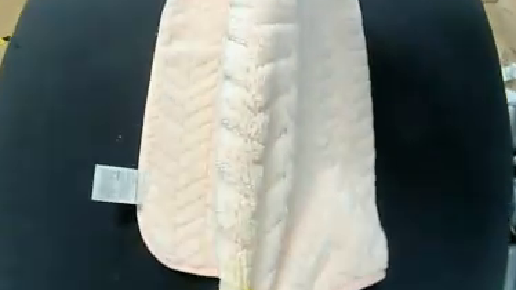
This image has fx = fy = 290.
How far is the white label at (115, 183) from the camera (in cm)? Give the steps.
Physical size ≈ 3.1 cm
Endpoints: (113, 202), (117, 167)
Apparent size = √((117 - 113)² + (202 - 167)²) = 35 px
Distance = focal length · physical size / apparent size = 290 · 3.1 / 35 = 25.7 cm
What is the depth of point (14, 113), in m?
0.266
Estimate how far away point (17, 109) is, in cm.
26.7
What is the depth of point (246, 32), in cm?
11.7
